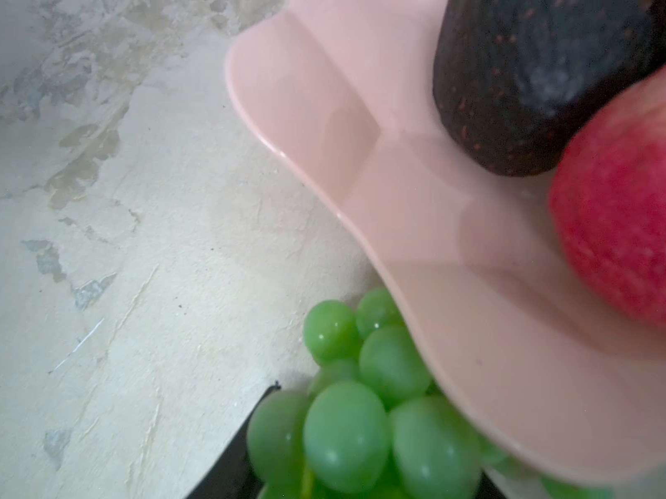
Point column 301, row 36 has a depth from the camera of 9.4 centimeters.
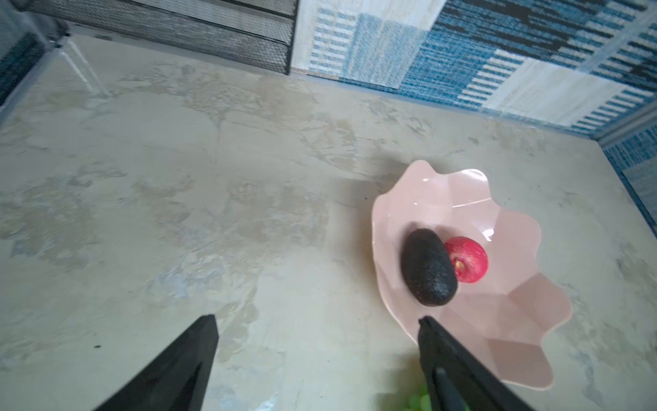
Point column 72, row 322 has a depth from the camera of 22.5 centimeters.
